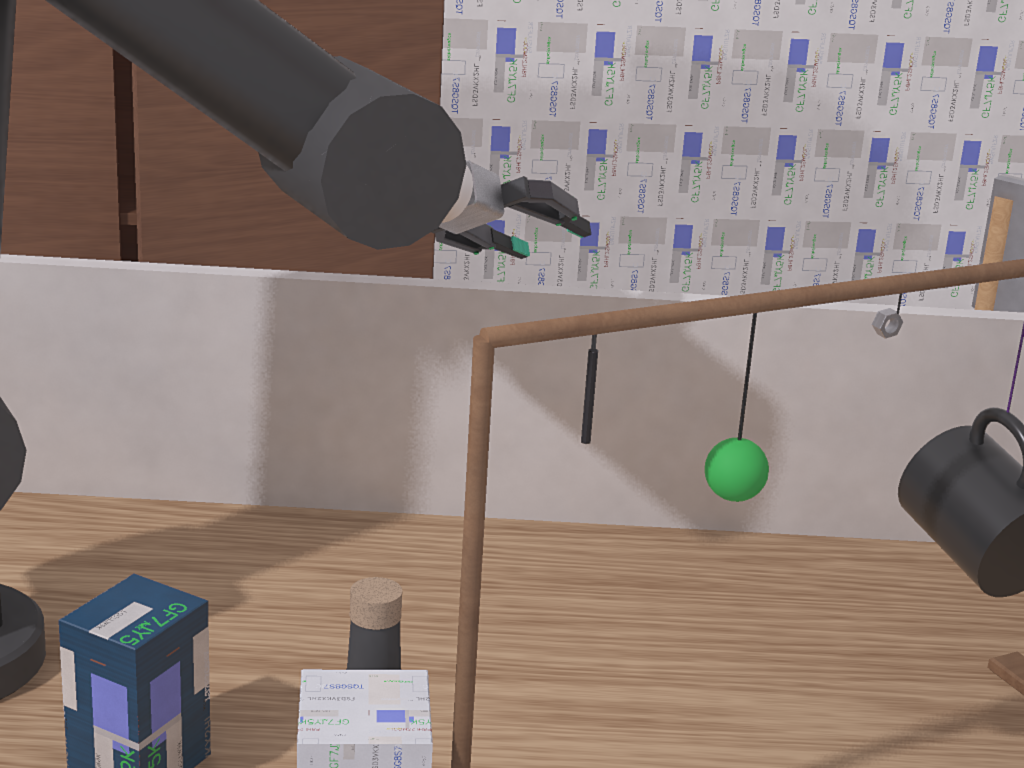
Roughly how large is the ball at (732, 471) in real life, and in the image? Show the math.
True span ≈ 3.9 cm
Edge pixels: (708, 483), (765, 455)
Span in pixels = √((765 - 708)² + (483 - 455)²) = 64 px
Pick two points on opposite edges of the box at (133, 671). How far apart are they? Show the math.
True span ≈ 9.8 cm
Edge pixels: (62, 672), (208, 670)
Span in pixels = √((208 - 62)² + (672 - 670)²) = 146 px
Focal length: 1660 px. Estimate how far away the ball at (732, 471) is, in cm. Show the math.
Depth = focal length × true span / span in pixels = 1660 × 3.9 / 64 = 101.2 cm
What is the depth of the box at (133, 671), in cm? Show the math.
Depth = focal length × true span / span in pixels = 1660 × 9.8 / 146 = 111.4 cm
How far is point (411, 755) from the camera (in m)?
0.88
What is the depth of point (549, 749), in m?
1.21
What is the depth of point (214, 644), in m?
1.32
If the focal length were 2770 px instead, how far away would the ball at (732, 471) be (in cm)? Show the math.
Depth = focal length × true span / span in pixels = 2770 × 3.9 / 64 = 168.8 cm
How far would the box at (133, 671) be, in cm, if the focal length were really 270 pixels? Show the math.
Depth = focal length × true span / span in pixels = 270 × 9.8 / 146 = 18.1 cm
